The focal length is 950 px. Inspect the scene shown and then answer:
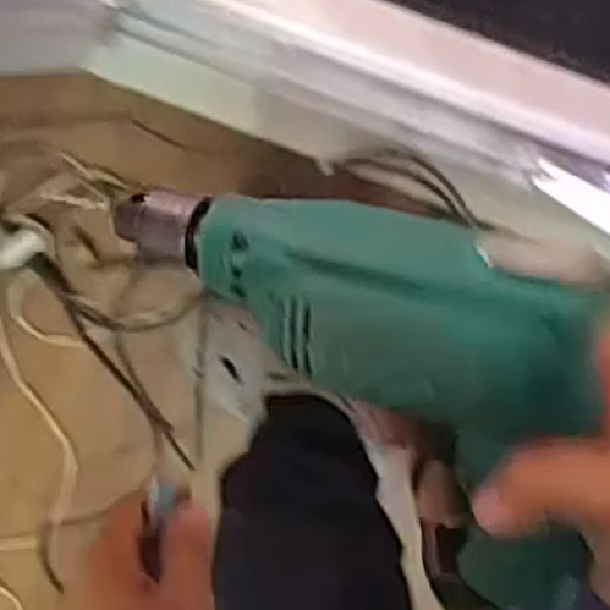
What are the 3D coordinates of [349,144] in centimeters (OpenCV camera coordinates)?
(4.7, -17.5, 103.1)

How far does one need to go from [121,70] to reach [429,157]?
1.137 feet

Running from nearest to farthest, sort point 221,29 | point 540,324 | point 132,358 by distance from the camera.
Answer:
point 540,324 → point 221,29 → point 132,358

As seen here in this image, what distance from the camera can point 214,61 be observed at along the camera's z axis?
1.01m

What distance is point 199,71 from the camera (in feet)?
3.29

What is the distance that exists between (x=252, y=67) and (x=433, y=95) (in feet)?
0.66

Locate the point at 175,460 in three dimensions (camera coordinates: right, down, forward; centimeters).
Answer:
(-16.2, 18.9, 120.1)

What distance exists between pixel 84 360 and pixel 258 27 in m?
0.46

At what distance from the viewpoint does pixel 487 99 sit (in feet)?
3.38

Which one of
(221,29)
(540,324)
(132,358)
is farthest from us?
(132,358)

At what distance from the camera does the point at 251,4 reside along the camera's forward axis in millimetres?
1012

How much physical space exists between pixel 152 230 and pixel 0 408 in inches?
36.28

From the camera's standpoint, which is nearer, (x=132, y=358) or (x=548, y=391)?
(x=548, y=391)

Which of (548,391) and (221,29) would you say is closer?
(548,391)

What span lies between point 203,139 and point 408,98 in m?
0.25

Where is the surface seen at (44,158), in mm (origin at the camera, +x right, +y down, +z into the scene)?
(-310, -174, 1105)

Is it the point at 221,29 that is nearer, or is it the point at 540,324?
the point at 540,324

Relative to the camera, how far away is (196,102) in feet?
3.29

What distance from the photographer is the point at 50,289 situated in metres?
1.14

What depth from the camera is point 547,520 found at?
33.9 centimetres

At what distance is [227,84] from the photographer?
1.00 m

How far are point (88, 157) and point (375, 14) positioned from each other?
1.227 feet

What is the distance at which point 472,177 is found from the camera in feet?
3.43
